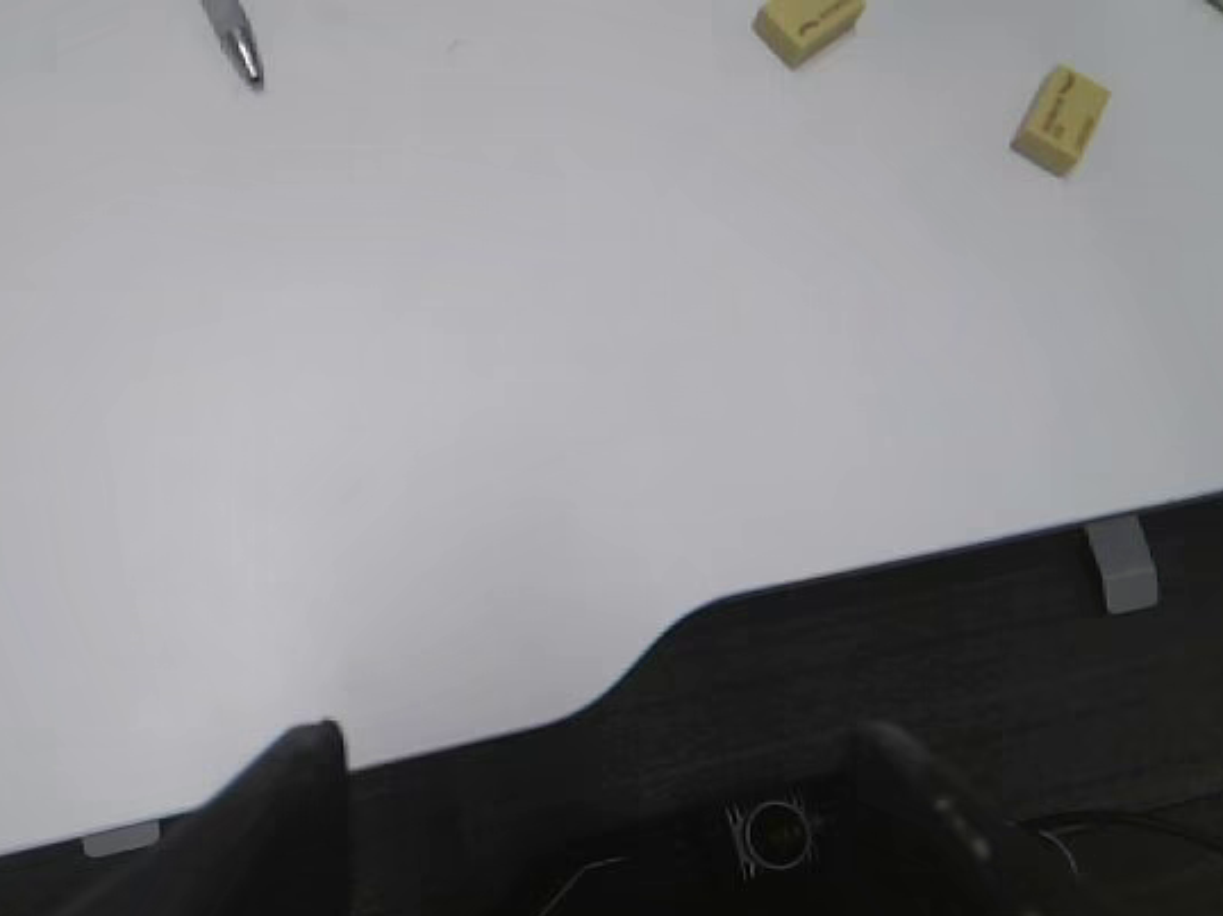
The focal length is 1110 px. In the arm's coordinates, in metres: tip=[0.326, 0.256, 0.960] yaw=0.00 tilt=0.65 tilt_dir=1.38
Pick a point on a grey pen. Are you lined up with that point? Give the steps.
Grey pen: pixel (244, 44)
Spot straight below the gripper: (418, 815)
Error right in the image ≈ -0.078 m
Error up in the image ≈ 0.229 m
Image right, in the arm's axes = (cos(yaw), sin(yaw)) = (cos(0.00), sin(0.00)) = (1.000, 0.000)
Image up, in the arm's axes = (-sin(yaw), cos(yaw)) = (0.000, 1.000)
Move = error right × image right + error up × image up = -0.078 × (1.000, 0.000) + 0.229 × (0.000, 1.000) = (-0.078, 0.229) m
New position = tip + move = (0.326, 0.256) + (-0.078, 0.229) = (0.248, 0.485) m
Length of the move = √((-0.078)² + 0.229²) = 0.242 m
Lined up (within 0.02 m)? 0.242 ≥ 0.02, so no
